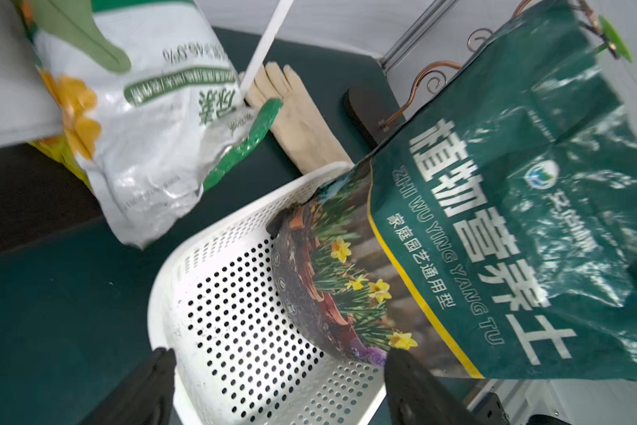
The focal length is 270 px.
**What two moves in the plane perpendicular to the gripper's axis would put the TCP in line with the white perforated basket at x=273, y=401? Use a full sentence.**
Move the gripper 0.009 m to the left and 0.243 m down.

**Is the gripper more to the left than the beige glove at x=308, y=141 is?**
yes

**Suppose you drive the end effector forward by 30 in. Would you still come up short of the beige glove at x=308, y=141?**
no

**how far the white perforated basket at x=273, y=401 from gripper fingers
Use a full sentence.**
Measured from the fingertips, the white perforated basket at x=273, y=401 is 0.275 m away.

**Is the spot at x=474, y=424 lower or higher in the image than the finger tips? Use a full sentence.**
In the image, the spot at x=474, y=424 appears lower than the finger tips.

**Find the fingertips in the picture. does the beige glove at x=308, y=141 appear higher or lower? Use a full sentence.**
In the picture, the beige glove at x=308, y=141 appears higher than the fingertips.

